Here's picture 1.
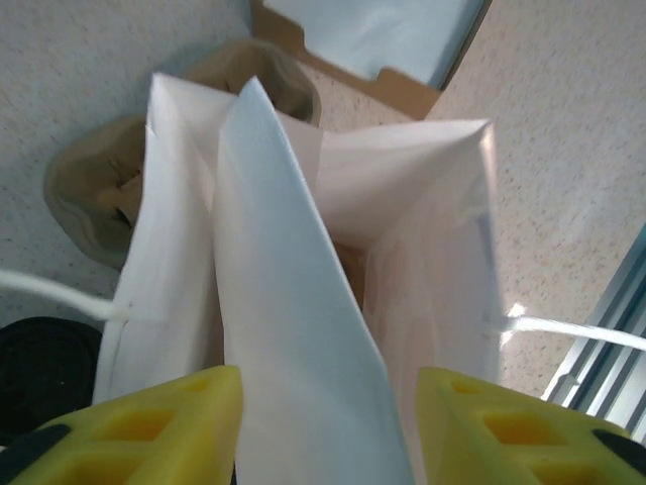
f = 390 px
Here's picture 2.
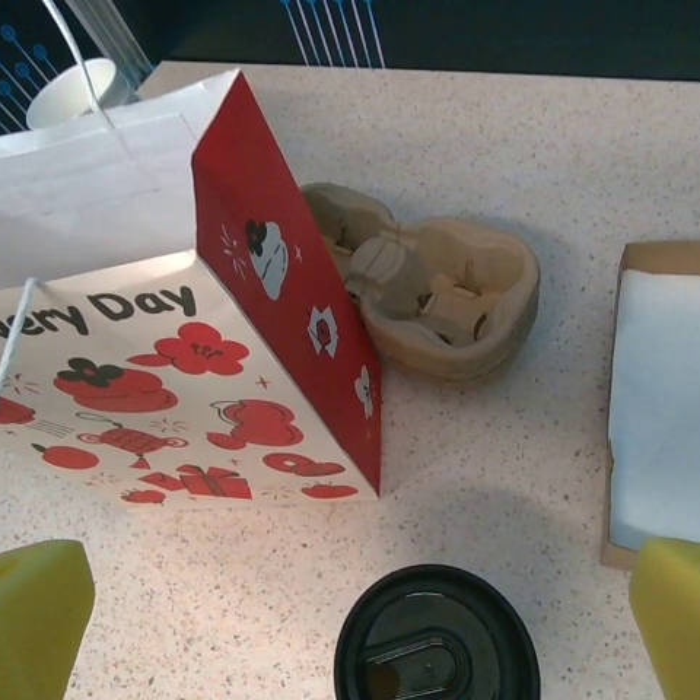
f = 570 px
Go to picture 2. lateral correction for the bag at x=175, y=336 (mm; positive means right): -74
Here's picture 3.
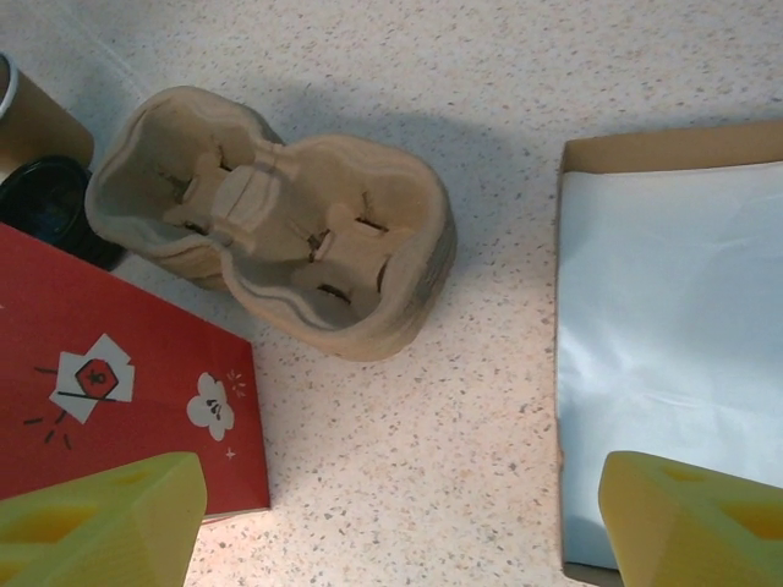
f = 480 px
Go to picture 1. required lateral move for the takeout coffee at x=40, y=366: left
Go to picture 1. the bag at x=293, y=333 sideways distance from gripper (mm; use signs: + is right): -10
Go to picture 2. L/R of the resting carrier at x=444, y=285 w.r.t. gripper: right
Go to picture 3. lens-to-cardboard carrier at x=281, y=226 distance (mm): 255
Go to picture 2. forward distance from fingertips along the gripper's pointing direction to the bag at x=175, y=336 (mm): 146
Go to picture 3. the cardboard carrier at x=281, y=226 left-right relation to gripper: left
